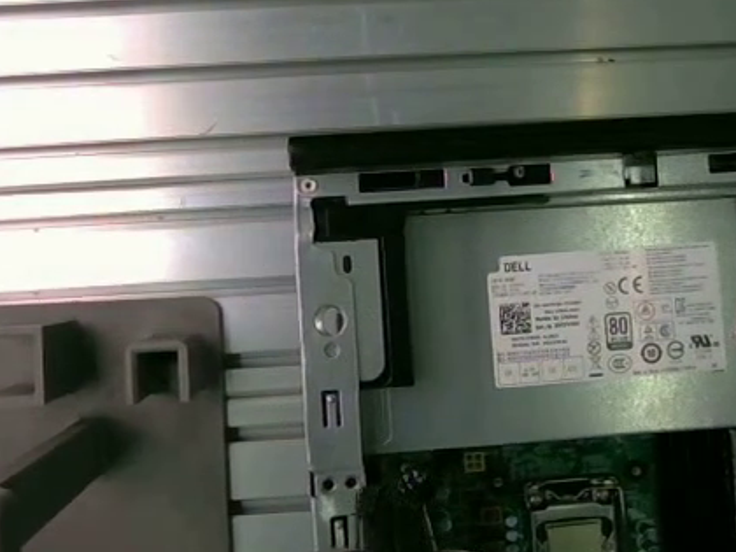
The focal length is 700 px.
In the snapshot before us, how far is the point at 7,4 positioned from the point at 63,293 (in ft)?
0.54

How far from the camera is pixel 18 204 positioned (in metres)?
0.37

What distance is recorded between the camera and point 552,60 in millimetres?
387

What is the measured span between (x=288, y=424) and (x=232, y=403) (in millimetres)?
33

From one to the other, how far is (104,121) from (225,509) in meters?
0.22

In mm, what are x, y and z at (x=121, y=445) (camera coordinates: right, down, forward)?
(-132, 91, 371)

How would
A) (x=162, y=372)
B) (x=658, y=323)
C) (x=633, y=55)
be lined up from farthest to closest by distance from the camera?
(x=633, y=55)
(x=162, y=372)
(x=658, y=323)

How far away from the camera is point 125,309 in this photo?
1.216ft

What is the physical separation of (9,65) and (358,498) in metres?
0.31

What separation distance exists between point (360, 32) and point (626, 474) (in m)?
0.28

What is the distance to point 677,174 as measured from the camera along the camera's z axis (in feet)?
0.72

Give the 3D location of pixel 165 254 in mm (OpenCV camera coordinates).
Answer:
(-111, -12, 377)

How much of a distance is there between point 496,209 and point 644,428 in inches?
3.40

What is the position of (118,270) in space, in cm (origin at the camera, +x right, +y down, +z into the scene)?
(-13.7, -0.3, 37.5)

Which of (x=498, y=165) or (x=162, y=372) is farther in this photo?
(x=162, y=372)

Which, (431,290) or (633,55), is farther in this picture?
(633,55)

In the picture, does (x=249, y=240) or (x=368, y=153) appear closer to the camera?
(x=368, y=153)

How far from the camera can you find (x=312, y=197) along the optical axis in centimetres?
21.3

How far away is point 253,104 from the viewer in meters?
0.38

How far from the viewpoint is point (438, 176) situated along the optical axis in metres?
0.21

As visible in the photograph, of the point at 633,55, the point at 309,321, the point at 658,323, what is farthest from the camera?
the point at 633,55

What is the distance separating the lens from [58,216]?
37.3 centimetres

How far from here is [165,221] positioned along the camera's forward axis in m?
0.38
